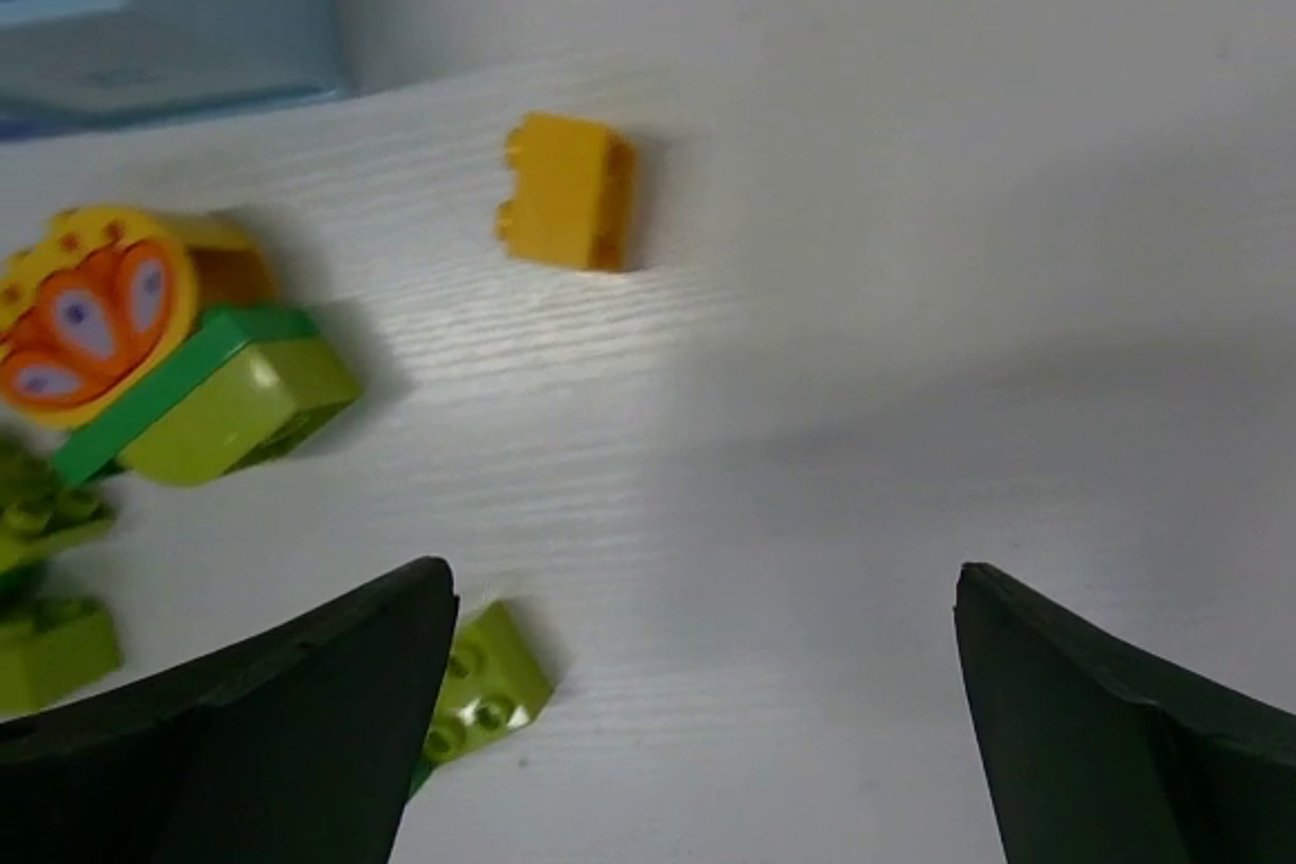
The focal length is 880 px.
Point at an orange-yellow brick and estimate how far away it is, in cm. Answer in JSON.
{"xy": [568, 190], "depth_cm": 19.0}
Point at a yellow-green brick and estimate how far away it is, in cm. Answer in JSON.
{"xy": [483, 677], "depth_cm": 22.7}
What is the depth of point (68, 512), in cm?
23.8
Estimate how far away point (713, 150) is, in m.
0.215
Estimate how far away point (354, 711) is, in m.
0.112
